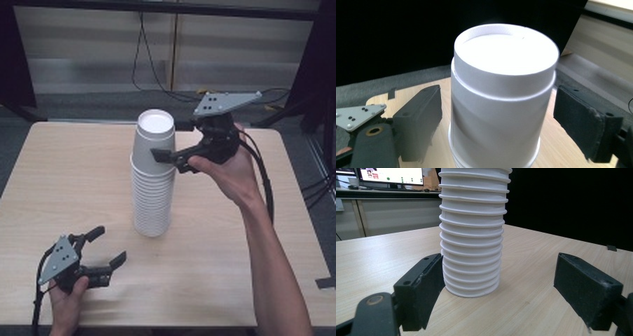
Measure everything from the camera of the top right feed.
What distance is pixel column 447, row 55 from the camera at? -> 1280mm
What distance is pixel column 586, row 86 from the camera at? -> 1625mm
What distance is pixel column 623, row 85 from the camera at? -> 1637mm
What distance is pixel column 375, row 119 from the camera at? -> 263mm
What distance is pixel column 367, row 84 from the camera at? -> 1503mm
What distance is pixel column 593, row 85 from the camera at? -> 1632mm
